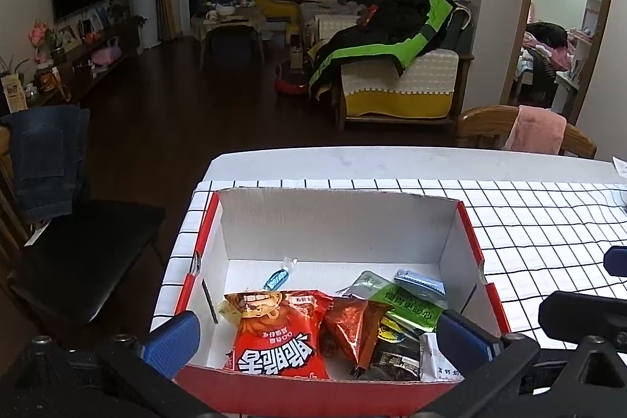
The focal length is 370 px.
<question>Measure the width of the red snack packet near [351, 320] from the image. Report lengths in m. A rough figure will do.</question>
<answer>~0.06m</answer>
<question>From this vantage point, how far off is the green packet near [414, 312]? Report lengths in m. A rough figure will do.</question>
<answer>~0.41m</answer>
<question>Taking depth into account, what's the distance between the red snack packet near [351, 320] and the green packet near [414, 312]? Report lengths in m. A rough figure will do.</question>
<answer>~0.08m</answer>
